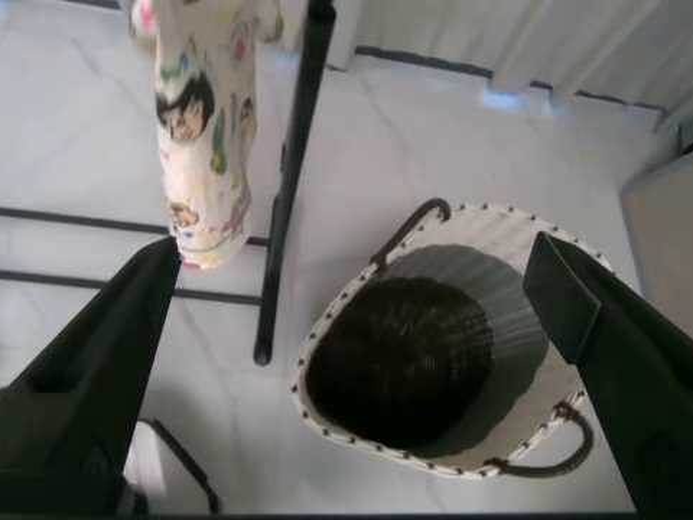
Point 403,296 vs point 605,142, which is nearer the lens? point 403,296
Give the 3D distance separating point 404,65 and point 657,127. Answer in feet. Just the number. 2.8
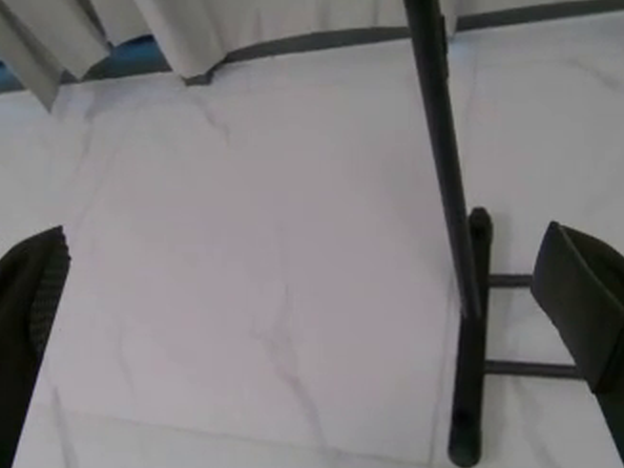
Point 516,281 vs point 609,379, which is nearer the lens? point 609,379
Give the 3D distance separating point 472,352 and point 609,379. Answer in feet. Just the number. 2.3
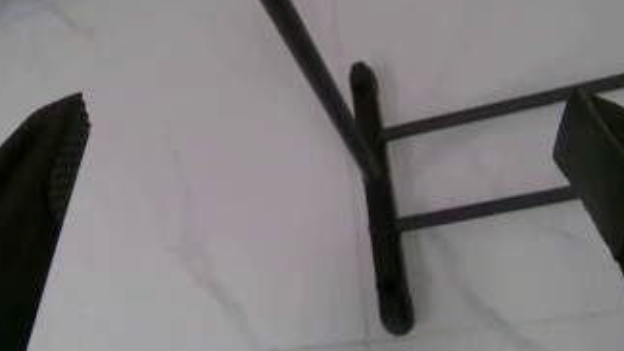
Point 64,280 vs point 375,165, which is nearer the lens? point 375,165
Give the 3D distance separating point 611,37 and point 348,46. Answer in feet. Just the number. 1.3
